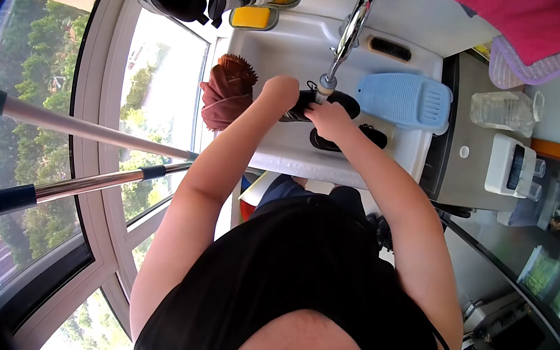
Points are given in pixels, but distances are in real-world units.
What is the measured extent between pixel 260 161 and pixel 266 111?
25.9cm

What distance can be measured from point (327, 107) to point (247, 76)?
27.2 centimetres

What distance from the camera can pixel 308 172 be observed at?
63.6 centimetres

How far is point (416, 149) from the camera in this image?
0.59 metres

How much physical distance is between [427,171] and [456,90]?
1.049ft

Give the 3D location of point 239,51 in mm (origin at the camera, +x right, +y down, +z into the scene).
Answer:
(-128, -374, 568)

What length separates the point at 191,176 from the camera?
0.37 m

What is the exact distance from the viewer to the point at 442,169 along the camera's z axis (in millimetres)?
565

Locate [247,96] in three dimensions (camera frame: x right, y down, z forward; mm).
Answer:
(-105, -243, 635)

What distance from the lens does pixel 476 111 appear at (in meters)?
0.44

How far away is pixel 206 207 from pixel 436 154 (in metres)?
0.74

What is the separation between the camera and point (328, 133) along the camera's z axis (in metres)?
0.49

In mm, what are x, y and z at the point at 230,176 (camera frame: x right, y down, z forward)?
(-93, 3, 397)

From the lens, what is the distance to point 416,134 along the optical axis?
1.948 ft

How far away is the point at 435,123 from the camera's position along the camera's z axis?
0.53 meters

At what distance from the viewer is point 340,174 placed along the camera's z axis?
0.64m

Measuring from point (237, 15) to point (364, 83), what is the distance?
49.1cm

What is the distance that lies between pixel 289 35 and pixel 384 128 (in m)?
0.49
